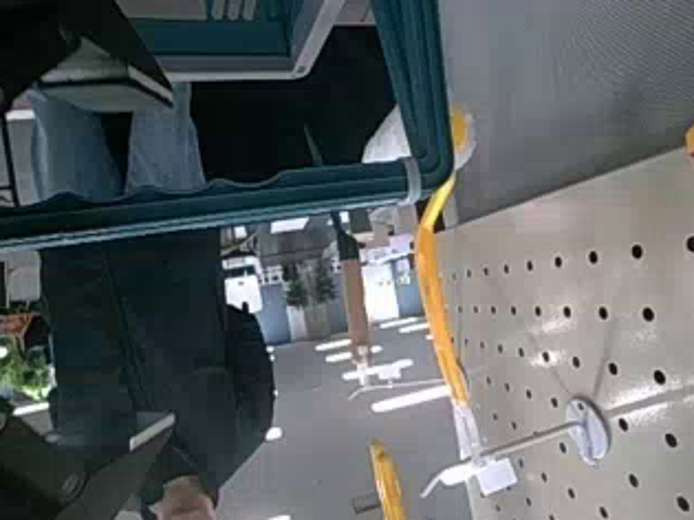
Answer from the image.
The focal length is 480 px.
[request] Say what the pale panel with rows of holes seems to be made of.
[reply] Painted metal
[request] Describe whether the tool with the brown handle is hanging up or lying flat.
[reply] The brown-handled tool appears to be hanging up.
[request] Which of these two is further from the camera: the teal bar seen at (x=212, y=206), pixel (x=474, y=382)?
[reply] Pixel (x=474, y=382)
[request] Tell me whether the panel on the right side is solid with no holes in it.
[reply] No, the panel on the right has many small round holes.
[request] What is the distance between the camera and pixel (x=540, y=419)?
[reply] 30.3 cm
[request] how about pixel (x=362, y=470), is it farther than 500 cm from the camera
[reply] No
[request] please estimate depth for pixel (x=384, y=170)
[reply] 16.1 cm
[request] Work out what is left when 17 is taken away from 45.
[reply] 28
